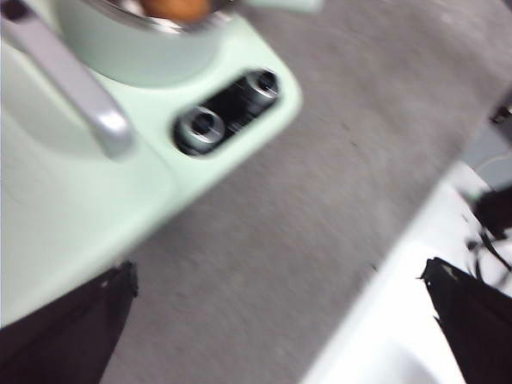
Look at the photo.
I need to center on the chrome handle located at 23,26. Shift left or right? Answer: left
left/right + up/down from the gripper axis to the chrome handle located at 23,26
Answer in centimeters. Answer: 17cm to the left, then 7cm up
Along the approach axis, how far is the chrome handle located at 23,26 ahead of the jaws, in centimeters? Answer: roughly 18cm
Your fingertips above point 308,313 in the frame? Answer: yes
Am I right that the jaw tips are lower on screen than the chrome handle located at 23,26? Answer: yes
